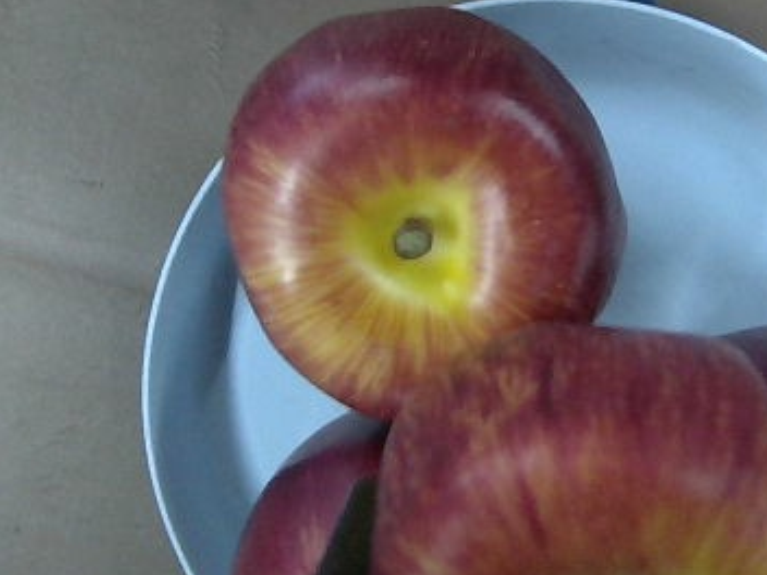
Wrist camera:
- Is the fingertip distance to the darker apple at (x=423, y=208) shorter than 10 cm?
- Yes
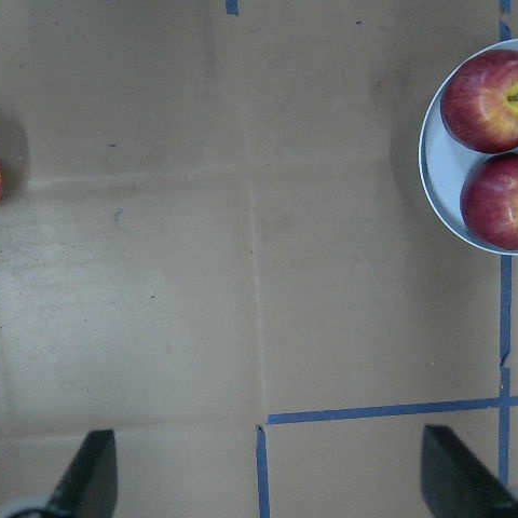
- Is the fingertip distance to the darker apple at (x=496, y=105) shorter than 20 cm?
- No
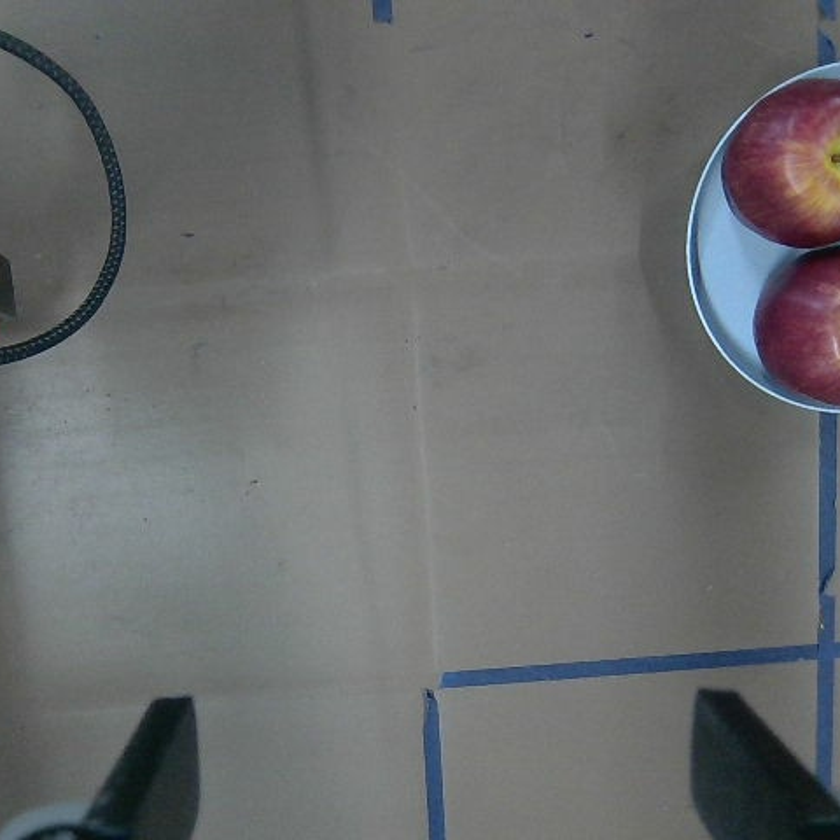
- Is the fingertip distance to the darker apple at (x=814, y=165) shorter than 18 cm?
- No
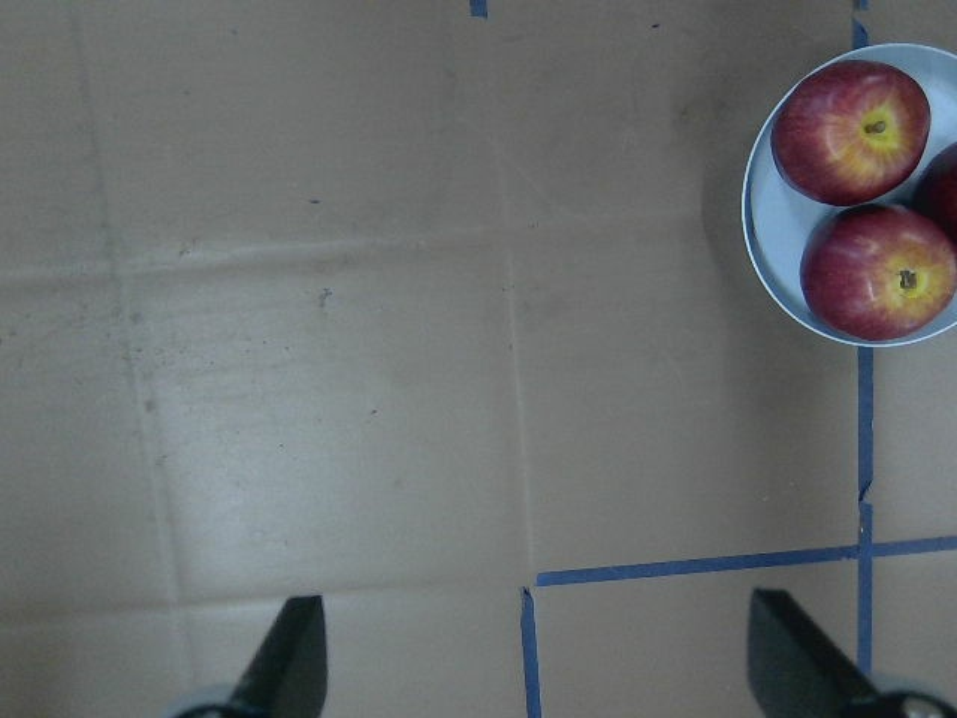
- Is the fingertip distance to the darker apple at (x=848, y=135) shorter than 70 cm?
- Yes
